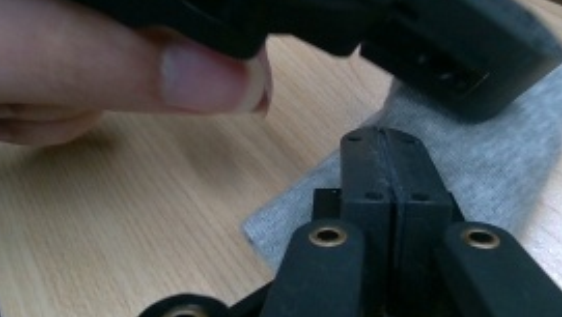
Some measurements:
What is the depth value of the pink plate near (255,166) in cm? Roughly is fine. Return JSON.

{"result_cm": null}

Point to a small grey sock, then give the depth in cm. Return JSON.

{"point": [513, 156], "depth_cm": 9}

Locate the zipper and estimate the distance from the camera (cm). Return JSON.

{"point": null, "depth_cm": null}

